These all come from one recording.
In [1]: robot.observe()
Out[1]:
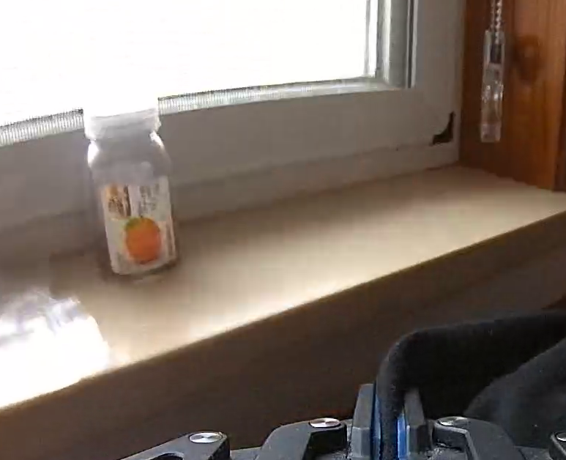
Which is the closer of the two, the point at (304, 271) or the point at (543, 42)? The point at (304, 271).
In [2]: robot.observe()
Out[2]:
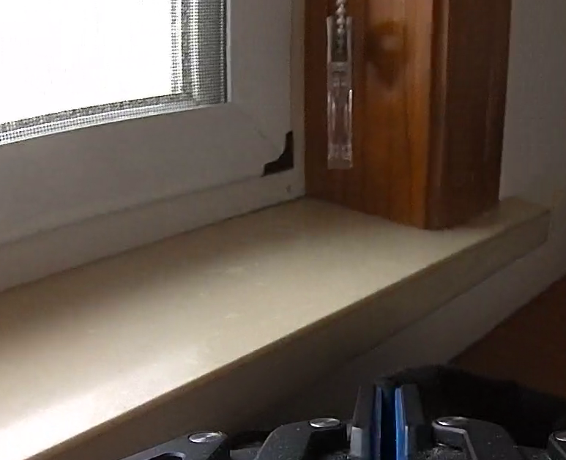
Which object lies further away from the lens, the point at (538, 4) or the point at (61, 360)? The point at (538, 4).
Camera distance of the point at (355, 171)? 34.8cm.
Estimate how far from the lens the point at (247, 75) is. 33.2cm.
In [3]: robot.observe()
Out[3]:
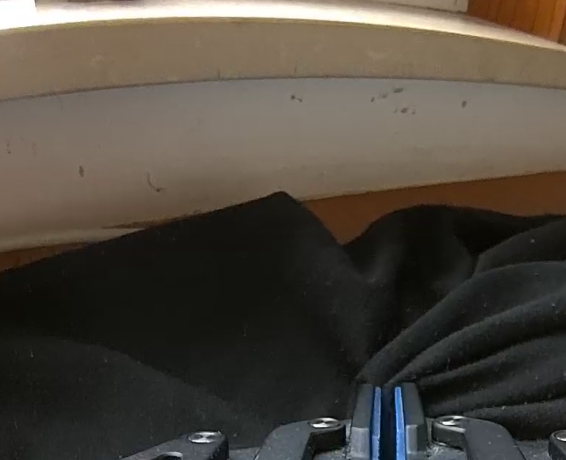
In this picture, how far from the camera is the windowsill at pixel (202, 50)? 22.0cm.
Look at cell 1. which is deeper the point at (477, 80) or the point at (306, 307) The point at (477, 80).
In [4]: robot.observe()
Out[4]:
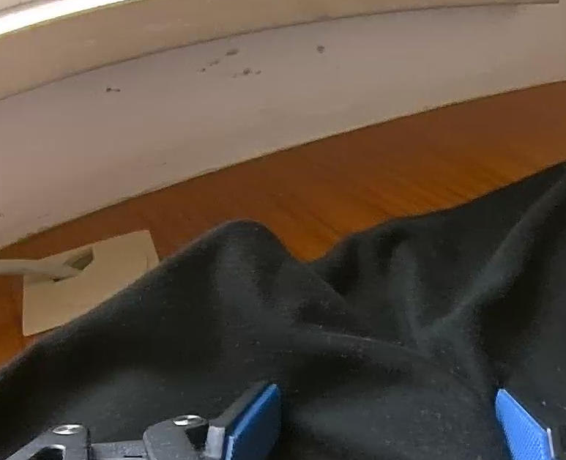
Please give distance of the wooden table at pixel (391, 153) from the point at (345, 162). 3.2cm.
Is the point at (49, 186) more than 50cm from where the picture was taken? No.
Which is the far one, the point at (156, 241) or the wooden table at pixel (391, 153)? The wooden table at pixel (391, 153).
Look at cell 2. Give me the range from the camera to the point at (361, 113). 33.4cm.
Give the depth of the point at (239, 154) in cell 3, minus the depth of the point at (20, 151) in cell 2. 4.7cm.
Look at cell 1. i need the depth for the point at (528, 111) 40.6cm.
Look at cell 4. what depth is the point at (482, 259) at 21.8cm.
